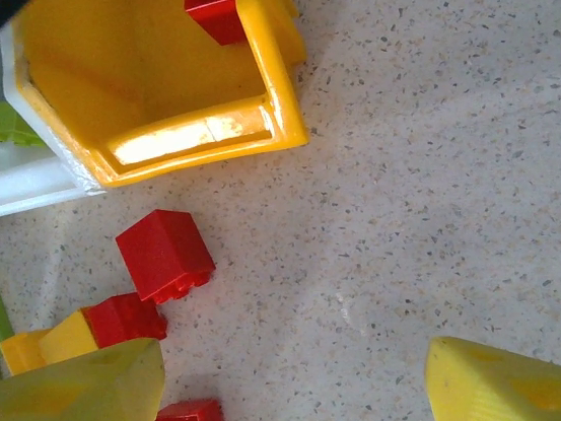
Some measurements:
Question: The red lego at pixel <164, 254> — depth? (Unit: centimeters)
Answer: Close to 20.6 centimeters.

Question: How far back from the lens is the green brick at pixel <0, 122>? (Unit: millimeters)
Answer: The depth is 252 millimeters.

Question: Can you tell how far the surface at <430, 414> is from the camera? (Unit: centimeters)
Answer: Looks like 18.5 centimeters.

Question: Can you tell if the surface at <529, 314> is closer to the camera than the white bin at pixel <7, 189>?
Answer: Yes.

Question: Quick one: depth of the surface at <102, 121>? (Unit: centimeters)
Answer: Roughly 21.6 centimeters.

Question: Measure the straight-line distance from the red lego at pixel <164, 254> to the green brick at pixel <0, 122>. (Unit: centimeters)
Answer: Roughly 14.9 centimeters in a straight line.

